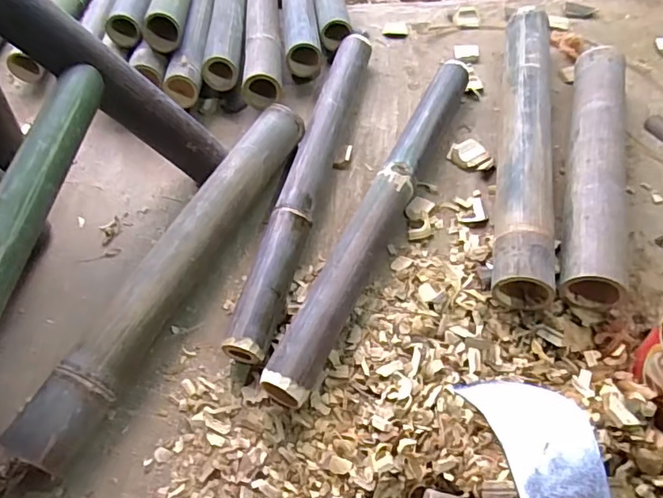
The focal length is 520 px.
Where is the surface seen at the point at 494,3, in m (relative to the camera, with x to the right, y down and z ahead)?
(0.330, -0.498, 1.071)

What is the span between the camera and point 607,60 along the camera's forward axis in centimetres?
86.0

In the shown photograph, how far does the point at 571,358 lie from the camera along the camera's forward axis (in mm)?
655

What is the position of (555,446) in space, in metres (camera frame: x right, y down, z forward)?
(0.101, 0.089, 0.239)

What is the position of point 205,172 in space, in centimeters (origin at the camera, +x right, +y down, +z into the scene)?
(-19.2, -11.6, 78.3)

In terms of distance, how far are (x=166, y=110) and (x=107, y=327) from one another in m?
0.311

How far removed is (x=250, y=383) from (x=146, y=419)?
0.134 metres

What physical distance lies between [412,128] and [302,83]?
25.1 cm

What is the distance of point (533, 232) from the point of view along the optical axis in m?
0.671

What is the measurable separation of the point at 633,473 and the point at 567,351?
143 mm

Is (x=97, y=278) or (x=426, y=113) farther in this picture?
(x=426, y=113)

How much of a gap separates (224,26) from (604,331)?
0.790 m

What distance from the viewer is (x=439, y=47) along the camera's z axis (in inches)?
39.72

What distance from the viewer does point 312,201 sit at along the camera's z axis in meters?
0.753

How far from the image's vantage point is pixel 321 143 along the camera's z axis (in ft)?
2.613

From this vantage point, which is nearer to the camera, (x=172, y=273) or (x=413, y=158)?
(x=172, y=273)

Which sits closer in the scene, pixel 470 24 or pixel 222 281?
pixel 222 281

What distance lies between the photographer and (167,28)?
0.854 metres

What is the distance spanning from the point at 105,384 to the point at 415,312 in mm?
389

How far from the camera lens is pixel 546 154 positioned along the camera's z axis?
75.1 cm

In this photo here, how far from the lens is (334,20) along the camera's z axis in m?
0.952

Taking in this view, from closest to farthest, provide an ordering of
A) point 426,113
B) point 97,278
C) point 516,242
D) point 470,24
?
1. point 516,242
2. point 97,278
3. point 426,113
4. point 470,24

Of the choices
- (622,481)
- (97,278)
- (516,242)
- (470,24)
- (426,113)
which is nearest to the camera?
(622,481)
